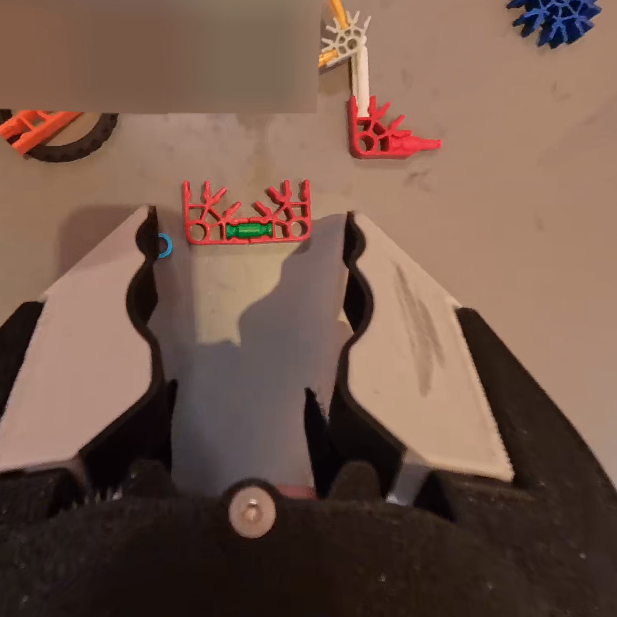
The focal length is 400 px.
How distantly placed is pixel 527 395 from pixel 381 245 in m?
0.051

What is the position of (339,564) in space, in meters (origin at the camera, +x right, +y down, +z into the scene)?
(0.003, 0.029, 0.052)

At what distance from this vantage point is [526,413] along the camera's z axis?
3.03 inches

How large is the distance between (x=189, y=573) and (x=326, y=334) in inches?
4.64

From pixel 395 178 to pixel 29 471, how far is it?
0.151 m

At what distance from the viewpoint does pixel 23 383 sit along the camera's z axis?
2.69 inches

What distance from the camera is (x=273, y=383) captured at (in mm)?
160

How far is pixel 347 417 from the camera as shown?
0.077 m

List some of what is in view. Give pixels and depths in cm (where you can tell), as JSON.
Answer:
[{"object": "blue ring", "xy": [165, 244]}, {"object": "short green rod", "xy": [250, 231], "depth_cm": 14.7}]

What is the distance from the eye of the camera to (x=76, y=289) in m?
0.088

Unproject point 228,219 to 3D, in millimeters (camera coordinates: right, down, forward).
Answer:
(-31, -34, 144)

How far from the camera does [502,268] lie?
177 mm

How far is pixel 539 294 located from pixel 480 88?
8.9 centimetres

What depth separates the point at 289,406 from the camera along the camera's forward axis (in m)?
0.163

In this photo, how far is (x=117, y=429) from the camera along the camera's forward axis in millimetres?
65
